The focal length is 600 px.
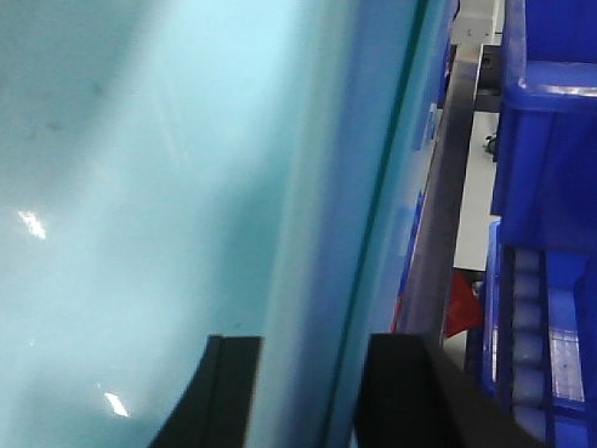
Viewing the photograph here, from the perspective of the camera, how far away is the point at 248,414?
88 millimetres

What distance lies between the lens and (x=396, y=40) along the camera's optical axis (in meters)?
0.097

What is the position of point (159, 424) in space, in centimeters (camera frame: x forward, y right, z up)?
(24.4, -5.5, -8.0)

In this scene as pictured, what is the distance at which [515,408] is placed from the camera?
1.536ft

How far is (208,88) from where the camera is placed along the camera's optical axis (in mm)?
259

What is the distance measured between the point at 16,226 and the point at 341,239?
19.0 centimetres

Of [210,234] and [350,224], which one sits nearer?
[350,224]

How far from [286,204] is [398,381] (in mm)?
168

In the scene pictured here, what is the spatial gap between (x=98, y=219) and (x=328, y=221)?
0.176 metres

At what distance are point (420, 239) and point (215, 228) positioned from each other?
0.311m

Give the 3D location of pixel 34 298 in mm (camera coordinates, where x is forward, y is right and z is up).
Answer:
(241, -104, -29)

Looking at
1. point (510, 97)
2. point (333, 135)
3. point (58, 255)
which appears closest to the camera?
point (333, 135)

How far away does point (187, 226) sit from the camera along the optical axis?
0.257 m

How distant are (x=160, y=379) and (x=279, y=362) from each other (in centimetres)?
16.4

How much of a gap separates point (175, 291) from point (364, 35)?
18.2 centimetres

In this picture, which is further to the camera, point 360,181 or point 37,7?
point 37,7

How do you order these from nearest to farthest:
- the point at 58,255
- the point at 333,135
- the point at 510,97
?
1. the point at 333,135
2. the point at 58,255
3. the point at 510,97

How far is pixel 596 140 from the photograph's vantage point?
0.492 meters

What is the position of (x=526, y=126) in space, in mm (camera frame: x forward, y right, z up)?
(502, 192, 82)

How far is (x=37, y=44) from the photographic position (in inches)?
9.66

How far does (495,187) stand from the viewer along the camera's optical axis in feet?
1.960

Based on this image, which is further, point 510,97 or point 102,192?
point 510,97

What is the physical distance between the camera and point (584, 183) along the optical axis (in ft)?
1.723
